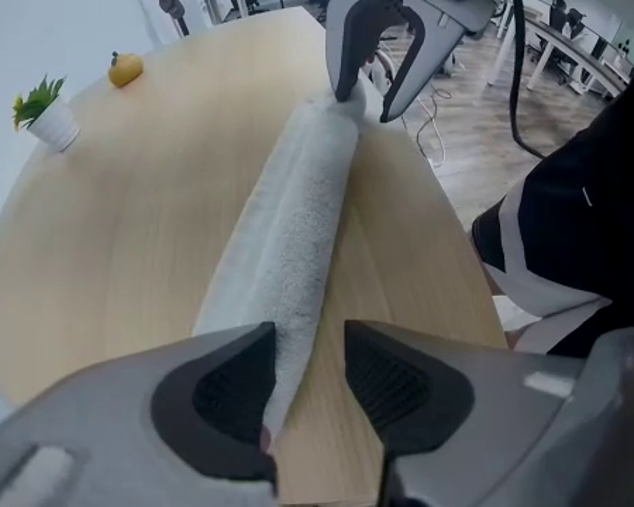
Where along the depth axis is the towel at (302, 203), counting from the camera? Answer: 0.147m
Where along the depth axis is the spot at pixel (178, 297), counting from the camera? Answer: 0.141m
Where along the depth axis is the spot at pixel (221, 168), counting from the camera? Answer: 0.179m
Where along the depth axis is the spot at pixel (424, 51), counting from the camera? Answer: 0.103m
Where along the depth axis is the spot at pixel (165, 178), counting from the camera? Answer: 0.182m
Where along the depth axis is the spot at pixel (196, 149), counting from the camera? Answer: 0.192m
